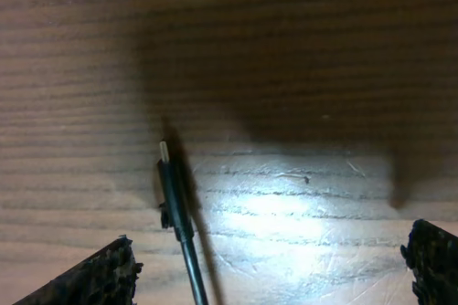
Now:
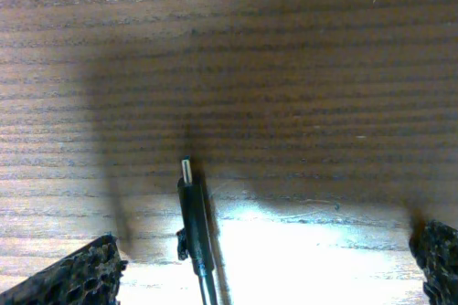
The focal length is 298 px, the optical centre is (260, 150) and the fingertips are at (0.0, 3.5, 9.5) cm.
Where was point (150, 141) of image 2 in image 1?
[135, 123]
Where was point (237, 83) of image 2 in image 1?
[210, 71]
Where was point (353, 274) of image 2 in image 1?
[324, 241]
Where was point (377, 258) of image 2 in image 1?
[345, 227]
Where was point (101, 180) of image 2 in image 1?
[99, 158]
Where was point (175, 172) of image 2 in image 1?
[157, 151]
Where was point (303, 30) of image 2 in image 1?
[269, 20]
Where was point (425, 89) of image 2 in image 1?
[383, 72]
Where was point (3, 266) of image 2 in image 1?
[21, 234]
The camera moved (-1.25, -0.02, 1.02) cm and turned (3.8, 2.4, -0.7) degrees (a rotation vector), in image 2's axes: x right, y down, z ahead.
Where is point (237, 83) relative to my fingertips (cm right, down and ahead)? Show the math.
Match in image 1: (210, 71)
Lens distortion: small
Corrected for the turn = (210, 71) rotated by (-3.8, -2.4, 0.7) degrees = (199, 91)
Disparity in x = 199 - 237 = -38 px
Pixels from centre = 199 - 260 = -61 px
Depth = (focal length · move right - pixels from centre · move ahead) / disparity = (298 · (-1.25) - (-61) · 1.02) / (-38) = (-372.5 - (-62.22)) / (-38) = -310.28 / (-38) = 8.2 cm
Right of the camera = (x - centre x) · depth / focal length = (237 - 260) · 8.2 / 298 = -0.6 cm
Down from the camera = (y - centre y) · depth / focal length = (83 - 150) · 8.2 / 298 = -1.8 cm
From the fingertips = (right, down, depth) - fingertips = (-0.6, -1.8, 8.2) - (0.0, 3.5, 9.5) = (-0.6, -5.3, -1.3) cm
Between the fingers? no
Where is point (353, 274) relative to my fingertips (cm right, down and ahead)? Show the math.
Match in image 1: (324, 241)
Lens distortion: small
Corrected for the turn = (324, 241) rotated by (-3.8, -2.4, 0.7) degrees = (311, 263)
Disparity in x = 311 - 353 = -42 px
Pixels from centre = 311 - 260 = 51 px
Depth = (focal length · move right - pixels from centre · move ahead) / disparity = (298 · (-1.25) - 51 · 1.02) / (-42) = (-372.5 - 52.02) / (-42) = -424.52 / (-42) = 10.1 cm
Right of the camera = (x - centre x) · depth / focal length = (353 - 260) · 10.1 / 298 = 3.2 cm
Down from the camera = (y - centre y) · depth / focal length = (274 - 150) · 10.1 / 298 = 4.2 cm
From the fingertips = (right, down, depth) - fingertips = (3.2, 4.2, 10.1) - (0.0, 3.5, 9.5) = (3.2, 0.7, 0.6) cm
Between the fingers? maybe
